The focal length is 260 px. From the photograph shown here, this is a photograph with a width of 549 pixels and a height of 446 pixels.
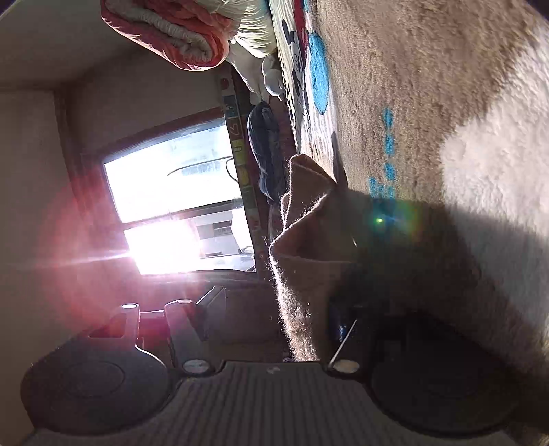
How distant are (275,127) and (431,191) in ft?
4.115

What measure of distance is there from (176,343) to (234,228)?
6.603 feet

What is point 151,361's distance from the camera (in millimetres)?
54

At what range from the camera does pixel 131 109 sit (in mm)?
1617

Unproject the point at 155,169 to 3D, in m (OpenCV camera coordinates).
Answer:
(-0.960, -0.521, 1.914)

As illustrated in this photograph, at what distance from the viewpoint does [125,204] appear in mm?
2059

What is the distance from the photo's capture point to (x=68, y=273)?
1.722 metres

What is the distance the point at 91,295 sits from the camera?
1.977 meters

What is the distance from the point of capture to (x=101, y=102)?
1582mm

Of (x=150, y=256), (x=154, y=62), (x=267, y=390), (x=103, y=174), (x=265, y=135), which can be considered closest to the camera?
(x=267, y=390)

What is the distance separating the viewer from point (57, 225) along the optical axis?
5.256 ft

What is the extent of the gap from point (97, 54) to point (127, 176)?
1.116 m

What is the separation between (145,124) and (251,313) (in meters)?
1.878

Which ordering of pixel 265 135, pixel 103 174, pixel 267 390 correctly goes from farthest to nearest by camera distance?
pixel 103 174 > pixel 265 135 > pixel 267 390

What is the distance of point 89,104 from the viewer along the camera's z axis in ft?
5.180

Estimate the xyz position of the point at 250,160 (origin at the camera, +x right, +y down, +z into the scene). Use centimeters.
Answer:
(-14.6, -49.4, 171.4)

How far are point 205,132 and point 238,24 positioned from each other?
1.266 m

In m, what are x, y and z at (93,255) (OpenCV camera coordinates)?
(-1.730, 0.225, 2.050)

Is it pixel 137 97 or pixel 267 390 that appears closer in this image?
pixel 267 390

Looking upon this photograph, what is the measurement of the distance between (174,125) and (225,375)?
1.950m

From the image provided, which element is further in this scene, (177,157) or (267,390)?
(177,157)

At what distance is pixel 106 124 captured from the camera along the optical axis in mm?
1659
